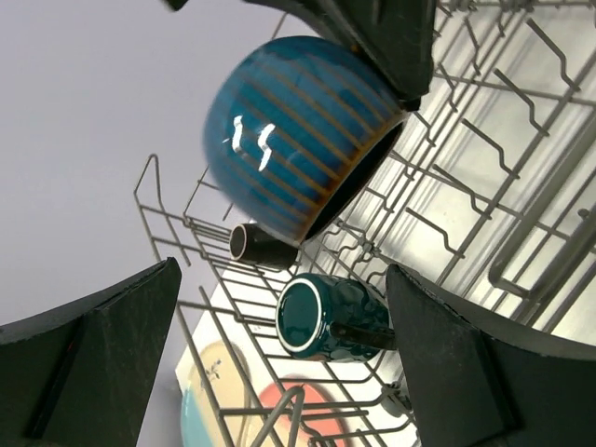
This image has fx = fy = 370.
<question>What is the depth value of the blue mug near column 290, row 130?
A: 5.0 in
B: 8.9 in</question>
<answer>A</answer>
<question>Give the depth of point column 31, row 105 relative to the camera.
A: 19.2 in
B: 10.4 in
C: 5.6 in</question>
<answer>A</answer>
<question>Which is closer: point column 48, row 250, point column 562, row 26?
A: point column 562, row 26
B: point column 48, row 250</question>
<answer>A</answer>
